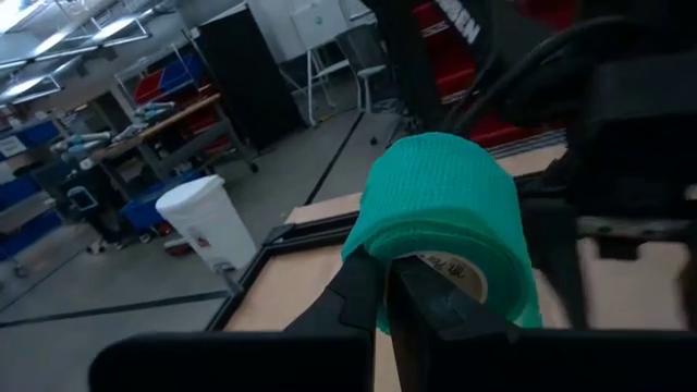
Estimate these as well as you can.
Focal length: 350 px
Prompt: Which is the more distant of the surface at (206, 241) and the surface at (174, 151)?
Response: The surface at (174, 151) is further away.

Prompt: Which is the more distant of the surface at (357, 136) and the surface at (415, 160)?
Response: The surface at (357, 136) is further away.

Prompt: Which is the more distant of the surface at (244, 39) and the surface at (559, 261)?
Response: The surface at (244, 39) is further away.

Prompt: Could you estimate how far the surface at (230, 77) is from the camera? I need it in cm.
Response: Depth: 422 centimeters.

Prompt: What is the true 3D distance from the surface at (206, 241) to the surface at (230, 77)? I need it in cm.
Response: roughly 259 centimeters

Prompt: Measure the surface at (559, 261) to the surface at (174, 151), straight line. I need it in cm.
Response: roughly 396 centimeters

